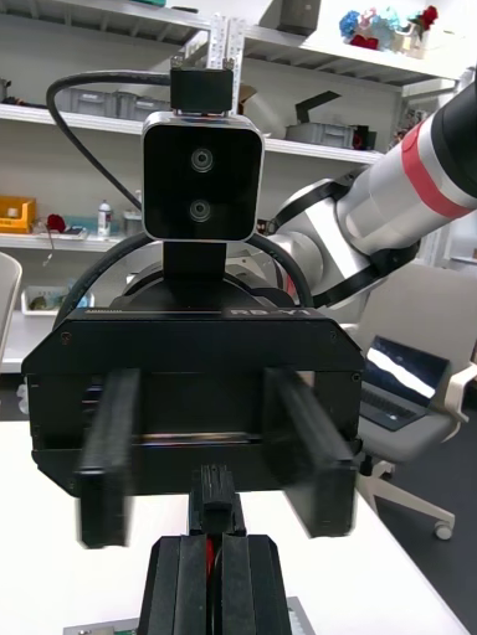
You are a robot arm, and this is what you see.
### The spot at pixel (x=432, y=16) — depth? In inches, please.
Somewhere near 108.2 inches.

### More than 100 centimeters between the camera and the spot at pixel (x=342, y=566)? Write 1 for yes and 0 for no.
0

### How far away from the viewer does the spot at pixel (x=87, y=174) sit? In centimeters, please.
283.3 centimeters.

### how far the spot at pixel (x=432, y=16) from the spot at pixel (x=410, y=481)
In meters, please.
Around 2.501 meters, point to point.

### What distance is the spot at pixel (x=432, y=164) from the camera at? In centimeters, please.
Roughly 38.5 centimeters from the viewpoint.

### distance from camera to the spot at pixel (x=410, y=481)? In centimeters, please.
217.5 centimeters, roughly.

